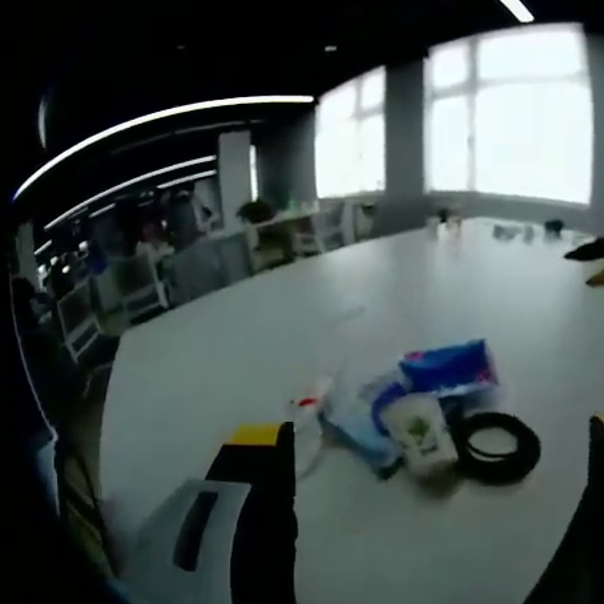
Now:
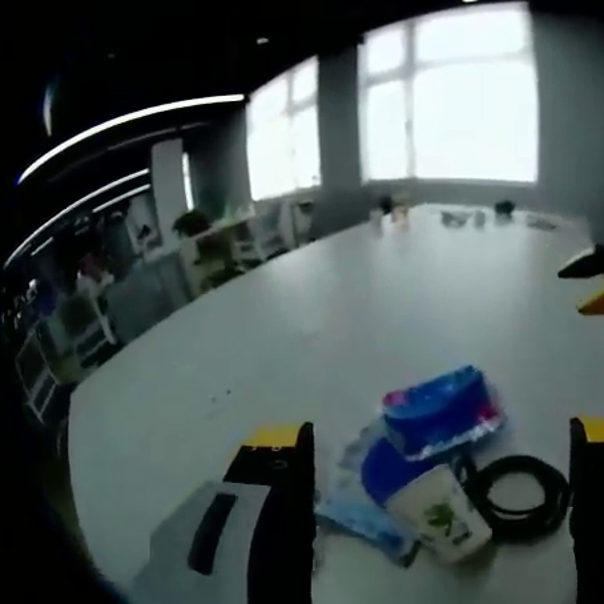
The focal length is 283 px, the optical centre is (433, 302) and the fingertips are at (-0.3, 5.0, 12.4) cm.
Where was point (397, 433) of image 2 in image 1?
[407, 378]
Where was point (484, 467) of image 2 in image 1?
[471, 416]
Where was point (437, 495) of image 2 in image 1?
[420, 409]
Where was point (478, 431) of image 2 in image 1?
[472, 387]
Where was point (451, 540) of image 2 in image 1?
[420, 450]
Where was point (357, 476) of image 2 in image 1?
[367, 408]
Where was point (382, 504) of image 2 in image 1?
[381, 429]
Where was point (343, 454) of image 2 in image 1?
[361, 388]
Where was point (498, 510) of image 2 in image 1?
[473, 450]
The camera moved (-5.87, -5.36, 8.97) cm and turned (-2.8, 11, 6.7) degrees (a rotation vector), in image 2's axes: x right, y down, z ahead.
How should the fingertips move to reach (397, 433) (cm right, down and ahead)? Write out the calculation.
Same point in image 1: (407, 378)
Lens distortion: too large to triangulate
Estimated depth ≈ 30.0 cm
Right of the camera ≈ -4.1 cm
Down from the camera ≈ 15.1 cm
Offset = (right, down, depth) - fingertips = (-4.1, 15.1, 30.0) - (-0.3, 5.0, 12.4) = (-3.8, 10.1, 17.6) cm
Would the fingertips close on that exact spot? no
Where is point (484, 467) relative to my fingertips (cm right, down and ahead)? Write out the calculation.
Same point in image 1: (471, 416)
Lens distortion: too large to triangulate
Estimated depth ≈ 27.6 cm
Right of the camera ≈ 5.8 cm
Down from the camera ≈ 18.5 cm
Offset = (right, down, depth) - fingertips = (5.8, 18.5, 27.6) - (-0.3, 5.0, 12.4) = (6.1, 13.5, 15.2) cm
Would the fingertips close on that exact spot? no
